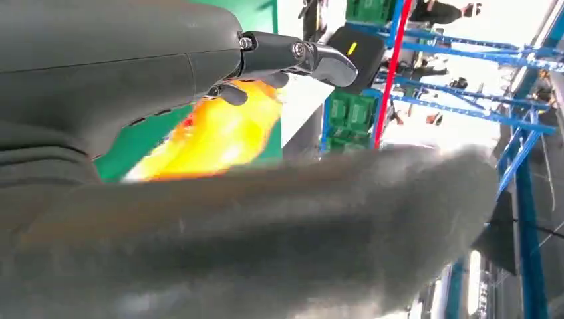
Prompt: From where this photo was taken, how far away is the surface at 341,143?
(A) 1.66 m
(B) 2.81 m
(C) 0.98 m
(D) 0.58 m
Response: B

